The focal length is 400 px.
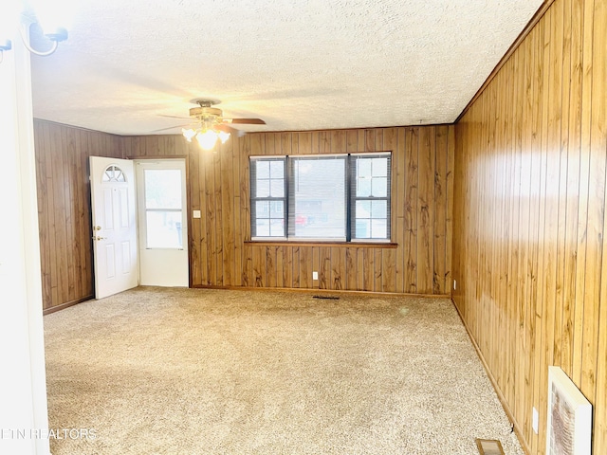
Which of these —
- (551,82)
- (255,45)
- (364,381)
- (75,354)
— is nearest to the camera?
(551,82)

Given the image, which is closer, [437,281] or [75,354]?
[75,354]

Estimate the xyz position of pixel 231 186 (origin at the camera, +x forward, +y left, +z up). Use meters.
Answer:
(6.15, 1.11, 0.64)

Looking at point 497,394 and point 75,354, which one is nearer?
point 497,394

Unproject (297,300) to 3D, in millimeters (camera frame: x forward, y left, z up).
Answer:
(5562, 87, -1033)

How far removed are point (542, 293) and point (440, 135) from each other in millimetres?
3888

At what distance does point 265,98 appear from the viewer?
394cm

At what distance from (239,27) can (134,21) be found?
58 cm

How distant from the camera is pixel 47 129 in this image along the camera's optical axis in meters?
5.02

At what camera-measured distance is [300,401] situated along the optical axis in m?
2.84

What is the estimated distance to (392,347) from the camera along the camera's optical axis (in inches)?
151

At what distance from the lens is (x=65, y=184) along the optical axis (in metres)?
5.30

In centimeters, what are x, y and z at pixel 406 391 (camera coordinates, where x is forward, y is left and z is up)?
(296, -77, -123)

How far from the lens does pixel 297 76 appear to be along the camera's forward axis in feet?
10.6

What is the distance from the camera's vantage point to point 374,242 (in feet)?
19.1

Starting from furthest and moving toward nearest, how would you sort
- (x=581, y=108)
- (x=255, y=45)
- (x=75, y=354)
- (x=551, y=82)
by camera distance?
(x=75, y=354) > (x=255, y=45) > (x=551, y=82) > (x=581, y=108)

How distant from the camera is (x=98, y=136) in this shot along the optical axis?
5.88 metres

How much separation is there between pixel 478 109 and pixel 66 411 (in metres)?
4.21

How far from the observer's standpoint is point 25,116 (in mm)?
2004

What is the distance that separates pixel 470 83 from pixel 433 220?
2.46m

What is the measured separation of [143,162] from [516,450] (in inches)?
239

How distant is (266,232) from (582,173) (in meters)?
4.89

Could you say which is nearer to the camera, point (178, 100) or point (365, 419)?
point (365, 419)
